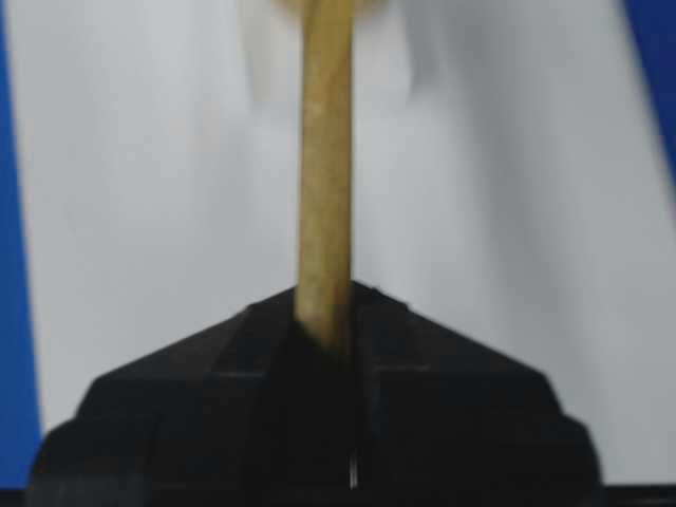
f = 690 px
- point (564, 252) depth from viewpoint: 23.7 centimeters.
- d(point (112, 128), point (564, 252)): 16.4 centimeters.
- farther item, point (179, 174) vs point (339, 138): Point (179, 174).
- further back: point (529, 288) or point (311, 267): Point (529, 288).
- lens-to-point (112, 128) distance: 24.2 centimeters.
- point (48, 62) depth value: 24.8 centimeters.
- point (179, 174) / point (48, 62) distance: 6.5 centimeters.
